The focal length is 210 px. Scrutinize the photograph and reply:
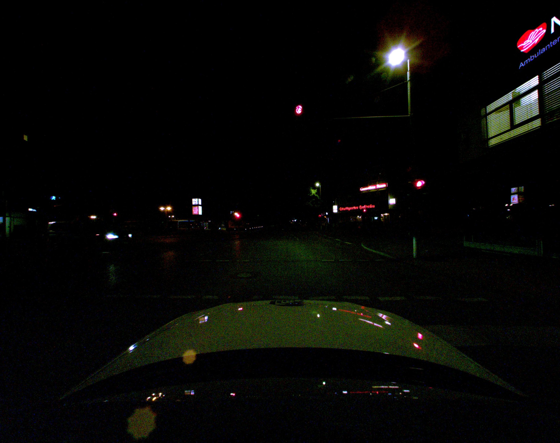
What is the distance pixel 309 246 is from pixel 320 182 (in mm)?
28321

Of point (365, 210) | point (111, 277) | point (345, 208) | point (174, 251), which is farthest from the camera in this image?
point (345, 208)

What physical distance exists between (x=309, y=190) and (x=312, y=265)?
104 feet

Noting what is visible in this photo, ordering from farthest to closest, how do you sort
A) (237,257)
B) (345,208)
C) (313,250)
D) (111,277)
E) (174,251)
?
(345,208)
(174,251)
(313,250)
(237,257)
(111,277)

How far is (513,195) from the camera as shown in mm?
13400

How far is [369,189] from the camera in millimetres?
35175

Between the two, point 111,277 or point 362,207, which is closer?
point 111,277

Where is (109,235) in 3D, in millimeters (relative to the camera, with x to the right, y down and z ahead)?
(-11431, 996, 13732)

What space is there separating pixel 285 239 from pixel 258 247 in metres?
6.83

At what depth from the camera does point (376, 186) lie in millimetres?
34218

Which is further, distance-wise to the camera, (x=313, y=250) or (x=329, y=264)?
(x=313, y=250)

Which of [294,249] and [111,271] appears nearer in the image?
[111,271]

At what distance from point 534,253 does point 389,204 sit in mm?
26671

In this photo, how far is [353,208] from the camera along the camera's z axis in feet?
124

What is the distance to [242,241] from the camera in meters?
16.7

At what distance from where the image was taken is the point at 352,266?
7.11 m

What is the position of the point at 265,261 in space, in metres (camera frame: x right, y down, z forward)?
(-0.69, 1.57, 8.04)

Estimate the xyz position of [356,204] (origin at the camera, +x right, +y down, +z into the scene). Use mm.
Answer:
(13002, -2705, 37480)

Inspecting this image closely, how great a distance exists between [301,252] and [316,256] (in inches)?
48.5

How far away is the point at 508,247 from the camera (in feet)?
27.4

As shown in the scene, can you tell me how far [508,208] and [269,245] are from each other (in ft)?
51.4

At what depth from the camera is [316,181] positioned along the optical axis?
141 ft

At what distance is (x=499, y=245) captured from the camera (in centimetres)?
866
